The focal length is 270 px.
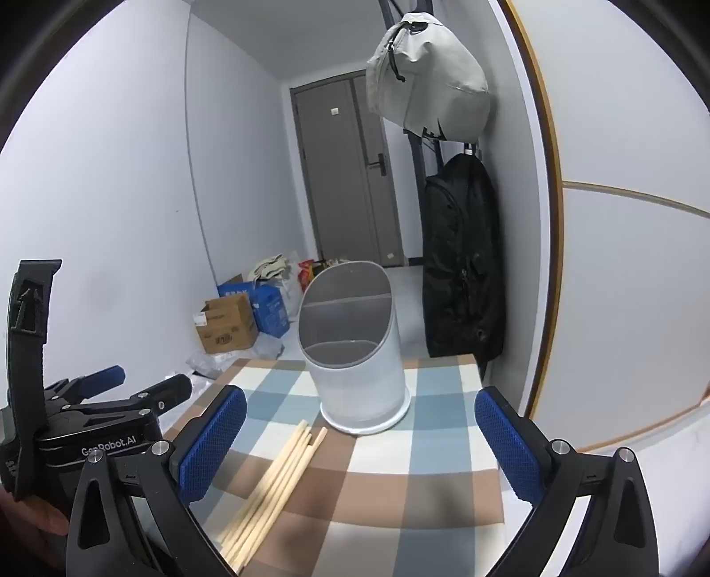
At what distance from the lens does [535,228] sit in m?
0.30

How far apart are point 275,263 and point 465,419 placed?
1450 millimetres

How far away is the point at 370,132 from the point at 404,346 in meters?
1.99

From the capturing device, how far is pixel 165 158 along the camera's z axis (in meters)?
0.93

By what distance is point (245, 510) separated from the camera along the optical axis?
7.89 inches

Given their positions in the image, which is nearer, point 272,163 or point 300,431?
point 300,431

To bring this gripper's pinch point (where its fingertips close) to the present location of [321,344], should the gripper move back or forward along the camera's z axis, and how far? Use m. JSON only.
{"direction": "forward", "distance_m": 0.159}

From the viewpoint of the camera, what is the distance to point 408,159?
2.17 m

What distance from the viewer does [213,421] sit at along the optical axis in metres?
0.08

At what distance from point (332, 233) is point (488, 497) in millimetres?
2633

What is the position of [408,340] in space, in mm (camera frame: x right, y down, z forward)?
(216, 153, 1295)

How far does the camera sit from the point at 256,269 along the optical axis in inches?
61.29

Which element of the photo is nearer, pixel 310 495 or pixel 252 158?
pixel 310 495

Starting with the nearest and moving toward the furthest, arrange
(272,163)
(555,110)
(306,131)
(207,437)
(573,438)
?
(207,437) → (555,110) → (573,438) → (272,163) → (306,131)

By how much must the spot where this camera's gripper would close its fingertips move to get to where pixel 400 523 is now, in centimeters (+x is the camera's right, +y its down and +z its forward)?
(3.1, 15.0, 5.4)

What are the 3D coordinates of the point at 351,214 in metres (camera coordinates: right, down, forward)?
(-0.114, -0.897, 2.500)

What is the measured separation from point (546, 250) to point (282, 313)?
145.8 cm

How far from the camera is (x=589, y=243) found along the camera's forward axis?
0.27 metres

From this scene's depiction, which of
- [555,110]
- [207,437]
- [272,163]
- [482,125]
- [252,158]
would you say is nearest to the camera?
[207,437]

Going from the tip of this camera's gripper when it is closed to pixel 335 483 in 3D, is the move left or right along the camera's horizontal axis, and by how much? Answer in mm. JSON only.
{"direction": "left", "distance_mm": 29}

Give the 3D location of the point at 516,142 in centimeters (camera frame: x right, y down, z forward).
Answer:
(21.9, -23.8, 29.3)

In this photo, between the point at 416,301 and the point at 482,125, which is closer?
the point at 482,125

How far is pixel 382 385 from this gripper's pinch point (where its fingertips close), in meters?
0.15

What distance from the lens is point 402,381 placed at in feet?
1.00

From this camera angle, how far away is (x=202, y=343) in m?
1.15

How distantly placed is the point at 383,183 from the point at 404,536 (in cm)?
252.7

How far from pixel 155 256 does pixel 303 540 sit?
1.25 metres
